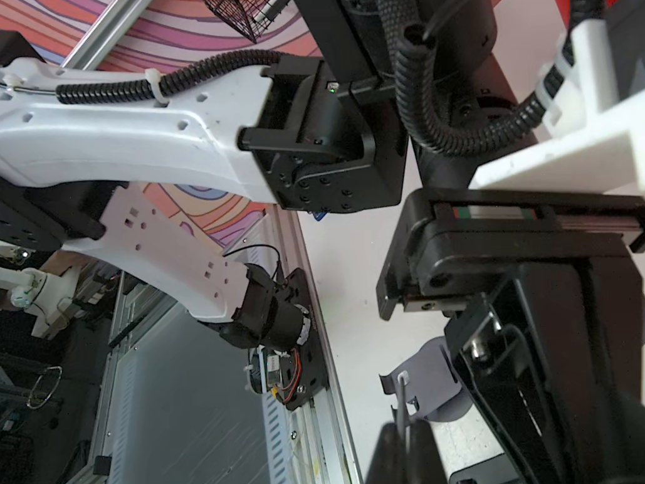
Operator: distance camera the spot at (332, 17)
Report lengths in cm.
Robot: 17.3 cm
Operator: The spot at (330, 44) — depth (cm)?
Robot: 18.5 cm
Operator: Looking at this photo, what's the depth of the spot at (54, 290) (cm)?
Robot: 132.1 cm
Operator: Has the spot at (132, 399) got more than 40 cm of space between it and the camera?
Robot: yes
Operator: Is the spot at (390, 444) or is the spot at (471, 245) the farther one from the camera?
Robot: the spot at (471, 245)
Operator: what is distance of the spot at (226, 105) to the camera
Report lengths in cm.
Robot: 25.1 cm
